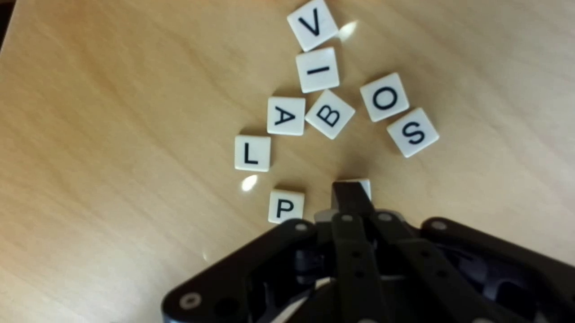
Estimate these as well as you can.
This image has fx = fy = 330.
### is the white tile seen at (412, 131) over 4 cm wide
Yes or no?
No.

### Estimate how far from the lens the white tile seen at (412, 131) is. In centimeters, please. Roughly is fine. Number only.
16

